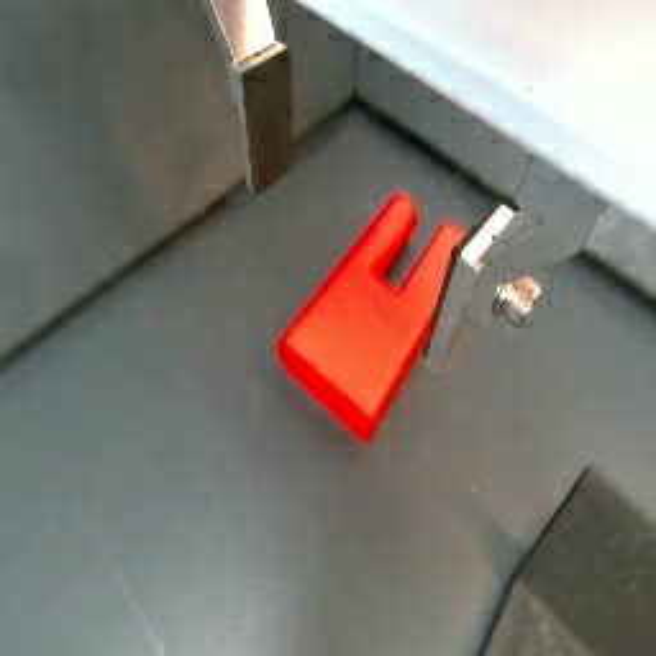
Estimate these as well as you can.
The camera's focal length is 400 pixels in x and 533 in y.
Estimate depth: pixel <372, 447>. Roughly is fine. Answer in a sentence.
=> The range from the camera to pixel <372, 447> is 0.18 metres.
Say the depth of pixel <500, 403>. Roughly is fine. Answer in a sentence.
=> The estimated depth of pixel <500, 403> from the camera is 0.19 metres.
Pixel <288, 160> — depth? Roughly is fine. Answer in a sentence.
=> From the lens, pixel <288, 160> is about 0.15 metres away.
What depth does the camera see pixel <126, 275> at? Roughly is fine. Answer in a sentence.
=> The z-distance from the camera to pixel <126, 275> is 0.22 metres.
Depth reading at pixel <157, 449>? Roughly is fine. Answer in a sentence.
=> In this image, the depth of pixel <157, 449> is roughly 0.17 metres.
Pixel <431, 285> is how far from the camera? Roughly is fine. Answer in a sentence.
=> Seen from the camera, pixel <431, 285> lies at a depth of 0.20 metres.
